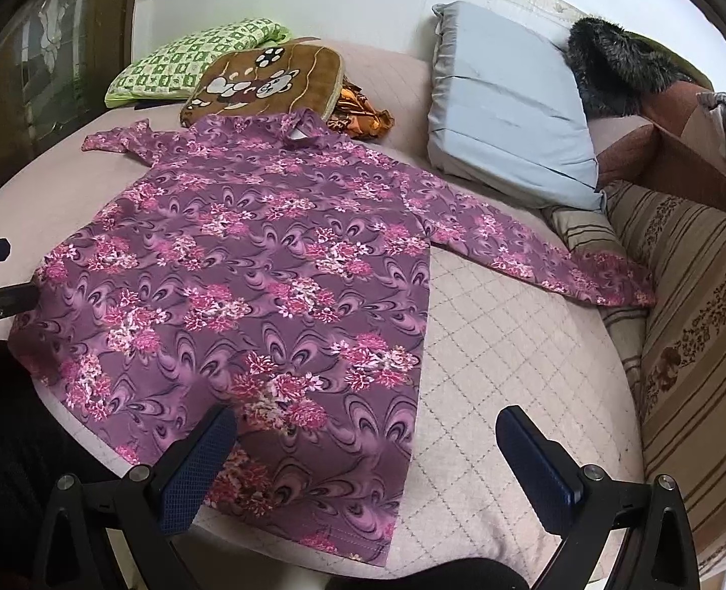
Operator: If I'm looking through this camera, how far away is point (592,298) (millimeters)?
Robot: around 370 millimeters
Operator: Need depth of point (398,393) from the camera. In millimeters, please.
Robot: around 238 millimeters
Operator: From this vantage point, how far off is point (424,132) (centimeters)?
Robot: around 59.7 centimeters
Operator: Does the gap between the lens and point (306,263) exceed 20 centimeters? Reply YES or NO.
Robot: YES
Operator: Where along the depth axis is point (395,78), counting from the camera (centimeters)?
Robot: around 56.8 centimeters
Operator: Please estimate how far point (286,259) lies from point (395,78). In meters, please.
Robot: around 0.530 meters
